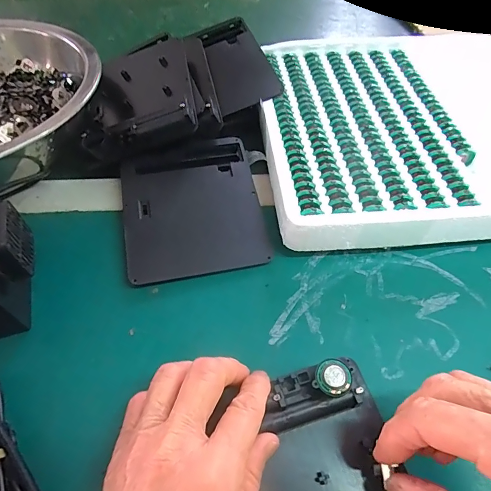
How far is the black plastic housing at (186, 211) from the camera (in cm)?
31.6
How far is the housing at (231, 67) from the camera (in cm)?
39.3
